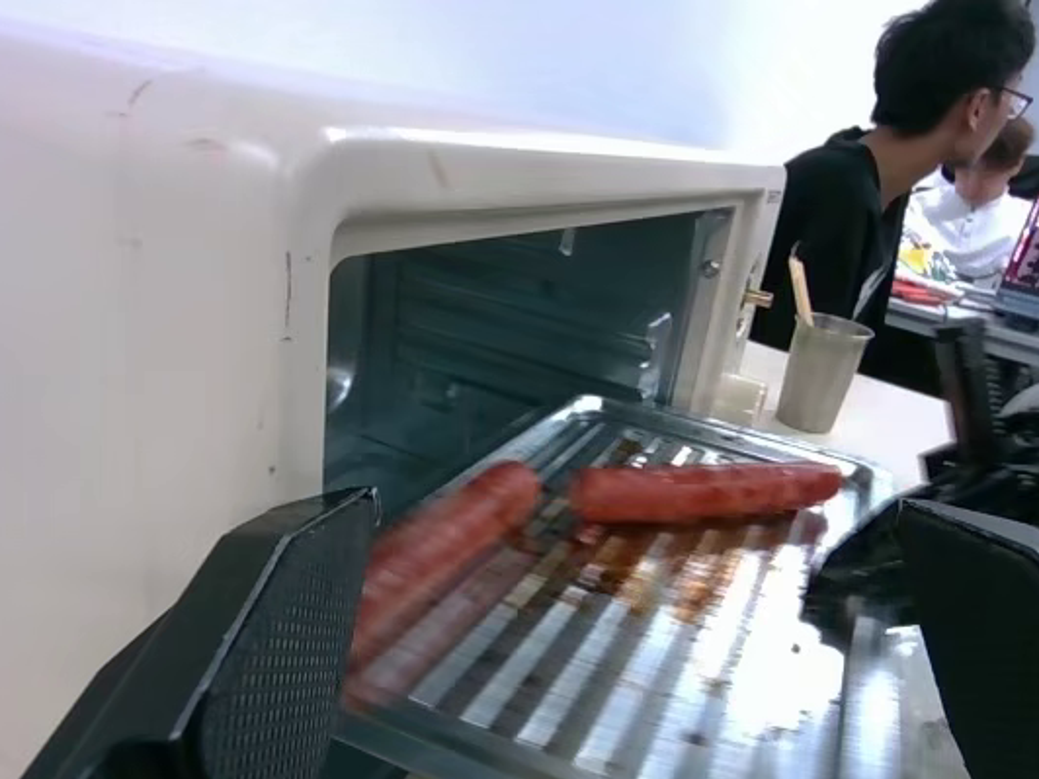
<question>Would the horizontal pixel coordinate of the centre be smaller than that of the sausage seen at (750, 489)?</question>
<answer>Yes.</answer>
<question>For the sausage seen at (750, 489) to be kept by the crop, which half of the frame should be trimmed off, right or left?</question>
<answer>Left.</answer>
